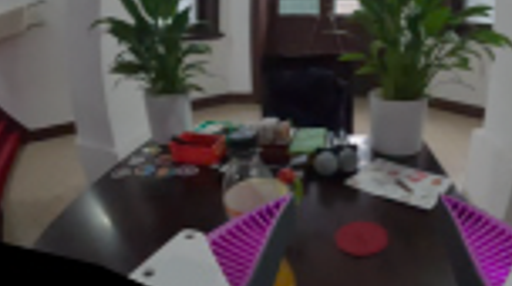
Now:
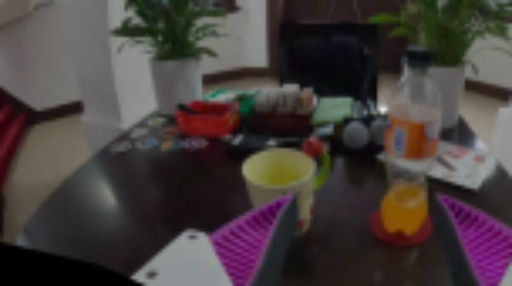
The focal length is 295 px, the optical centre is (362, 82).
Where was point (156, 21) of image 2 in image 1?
[149, 60]
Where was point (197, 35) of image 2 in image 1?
[186, 71]
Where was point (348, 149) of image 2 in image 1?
[320, 176]
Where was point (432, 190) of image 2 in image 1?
[392, 208]
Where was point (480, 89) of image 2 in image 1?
[457, 109]
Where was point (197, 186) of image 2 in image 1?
[191, 208]
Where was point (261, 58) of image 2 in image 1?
[244, 83]
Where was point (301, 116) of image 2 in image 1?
[280, 146]
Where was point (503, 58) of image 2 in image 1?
[481, 78]
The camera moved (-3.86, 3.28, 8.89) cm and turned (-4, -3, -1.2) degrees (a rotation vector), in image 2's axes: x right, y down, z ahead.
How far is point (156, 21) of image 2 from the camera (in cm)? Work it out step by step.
Match in image 1: (149, 60)
Lens distortion: too large to triangulate
Estimated depth ≈ 63.6 cm
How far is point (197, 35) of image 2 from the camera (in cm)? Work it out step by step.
Match in image 1: (186, 71)
Lens distortion: too large to triangulate
Estimated depth ≈ 70.9 cm
